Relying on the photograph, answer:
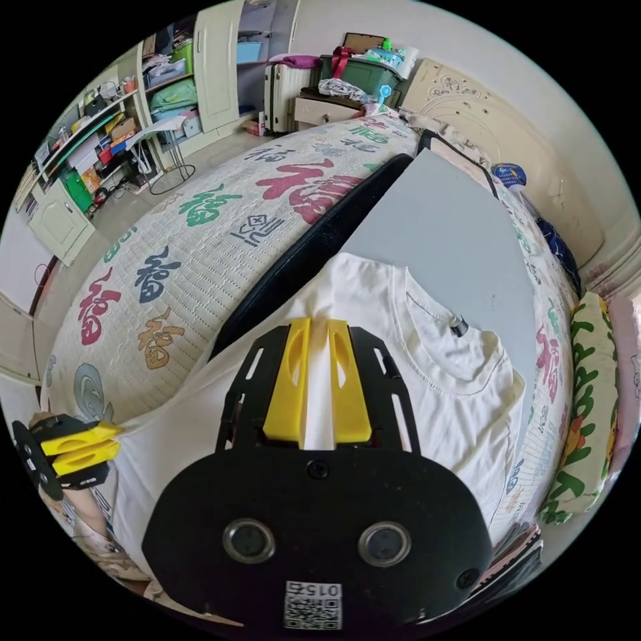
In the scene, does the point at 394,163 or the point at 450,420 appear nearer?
the point at 450,420

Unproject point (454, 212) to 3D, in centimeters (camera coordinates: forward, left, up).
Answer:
(44.5, -42.7, 36.7)

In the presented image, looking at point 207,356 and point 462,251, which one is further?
point 462,251

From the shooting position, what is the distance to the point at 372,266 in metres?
0.309

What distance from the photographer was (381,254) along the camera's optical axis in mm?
327

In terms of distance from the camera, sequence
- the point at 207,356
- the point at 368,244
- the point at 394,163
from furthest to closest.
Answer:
the point at 394,163 > the point at 368,244 > the point at 207,356

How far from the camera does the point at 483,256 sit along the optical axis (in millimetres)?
397

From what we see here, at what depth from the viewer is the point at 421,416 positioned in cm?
23.9

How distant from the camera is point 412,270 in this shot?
32.6 cm

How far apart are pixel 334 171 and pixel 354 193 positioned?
0.513ft

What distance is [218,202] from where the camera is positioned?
353 mm

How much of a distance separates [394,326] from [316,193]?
361mm

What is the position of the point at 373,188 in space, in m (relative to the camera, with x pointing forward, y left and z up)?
(0.411, -0.140, 0.370)

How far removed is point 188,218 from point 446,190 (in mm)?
835

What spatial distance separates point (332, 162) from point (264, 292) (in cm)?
52.4

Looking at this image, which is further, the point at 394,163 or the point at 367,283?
the point at 394,163

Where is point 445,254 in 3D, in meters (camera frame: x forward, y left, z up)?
(0.360, -0.286, 0.168)

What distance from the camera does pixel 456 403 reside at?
24.8 centimetres

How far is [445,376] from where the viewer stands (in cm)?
25.8

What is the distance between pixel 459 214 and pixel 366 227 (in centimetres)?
41.5

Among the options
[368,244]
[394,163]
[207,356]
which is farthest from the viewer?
[394,163]

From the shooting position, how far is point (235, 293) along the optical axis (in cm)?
27.4

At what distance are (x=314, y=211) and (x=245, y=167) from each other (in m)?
0.326
